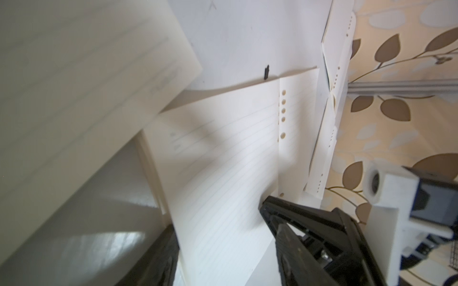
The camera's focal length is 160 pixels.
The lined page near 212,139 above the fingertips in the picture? yes
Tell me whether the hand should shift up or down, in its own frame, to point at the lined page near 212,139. up
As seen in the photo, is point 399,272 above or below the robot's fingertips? below
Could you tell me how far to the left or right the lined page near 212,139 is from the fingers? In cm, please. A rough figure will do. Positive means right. -1
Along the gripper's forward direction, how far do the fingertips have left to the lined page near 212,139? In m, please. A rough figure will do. 0.04
